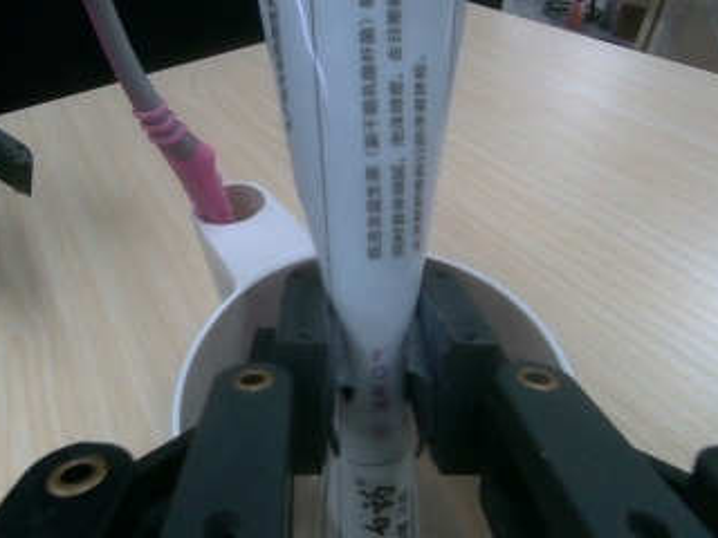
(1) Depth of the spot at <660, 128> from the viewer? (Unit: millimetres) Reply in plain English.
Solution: The camera sees the spot at <660, 128> at a depth of 352mm.
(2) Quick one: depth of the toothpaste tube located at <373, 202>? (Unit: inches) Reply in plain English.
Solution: Looking through the camera, the toothpaste tube located at <373, 202> is about 2.8in away.
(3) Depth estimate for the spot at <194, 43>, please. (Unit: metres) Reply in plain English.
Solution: Relative to the camera, the spot at <194, 43> sits at a depth of 0.652m.
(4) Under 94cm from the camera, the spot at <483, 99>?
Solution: Yes
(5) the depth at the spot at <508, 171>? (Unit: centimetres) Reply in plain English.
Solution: From the viewpoint of this photo, the spot at <508, 171> is 31.9cm away.
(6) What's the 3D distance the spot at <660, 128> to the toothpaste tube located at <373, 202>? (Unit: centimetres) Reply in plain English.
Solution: distance from the spot at <660, 128> to the toothpaste tube located at <373, 202> is roughly 35.8cm
